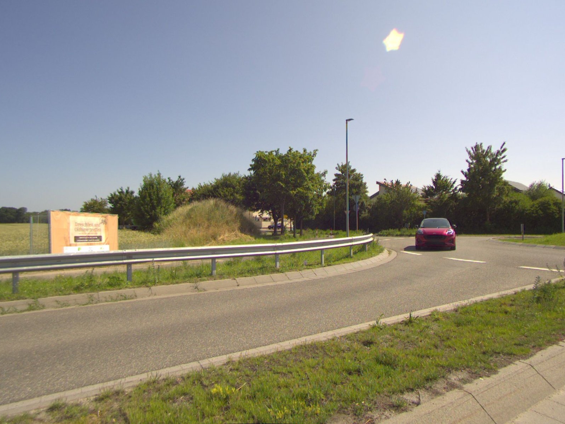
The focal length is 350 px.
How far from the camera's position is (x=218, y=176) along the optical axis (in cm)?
5212

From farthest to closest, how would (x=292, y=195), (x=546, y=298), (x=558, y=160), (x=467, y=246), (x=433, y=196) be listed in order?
(x=433, y=196) > (x=558, y=160) > (x=292, y=195) > (x=467, y=246) > (x=546, y=298)

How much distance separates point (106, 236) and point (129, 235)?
17.9ft

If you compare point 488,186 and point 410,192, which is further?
point 410,192

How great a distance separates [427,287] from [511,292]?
1.62 m

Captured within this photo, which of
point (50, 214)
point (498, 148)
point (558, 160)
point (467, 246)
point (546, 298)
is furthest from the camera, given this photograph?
point (498, 148)

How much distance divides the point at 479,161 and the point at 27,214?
155ft

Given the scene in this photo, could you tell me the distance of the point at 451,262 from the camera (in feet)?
37.9

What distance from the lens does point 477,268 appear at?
10.2 metres

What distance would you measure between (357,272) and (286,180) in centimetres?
2088

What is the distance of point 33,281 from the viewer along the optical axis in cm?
835

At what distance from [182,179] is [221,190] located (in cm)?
1338

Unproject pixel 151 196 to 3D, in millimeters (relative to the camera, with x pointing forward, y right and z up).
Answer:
(41494, -15945, 1834)

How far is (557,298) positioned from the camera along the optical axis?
5.68 metres

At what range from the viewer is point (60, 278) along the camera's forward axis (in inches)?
333

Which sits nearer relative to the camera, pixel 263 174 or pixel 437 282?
pixel 437 282

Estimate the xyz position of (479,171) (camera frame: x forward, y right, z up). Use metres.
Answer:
(45.08, 24.53, 4.83)

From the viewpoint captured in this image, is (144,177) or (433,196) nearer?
(144,177)

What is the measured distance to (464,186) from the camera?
1731 inches

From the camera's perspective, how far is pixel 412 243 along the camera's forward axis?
19090 millimetres

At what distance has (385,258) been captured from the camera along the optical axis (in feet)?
42.8

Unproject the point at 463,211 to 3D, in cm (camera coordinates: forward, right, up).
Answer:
(4695, 2363, 2)

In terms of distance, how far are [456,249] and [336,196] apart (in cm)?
4701
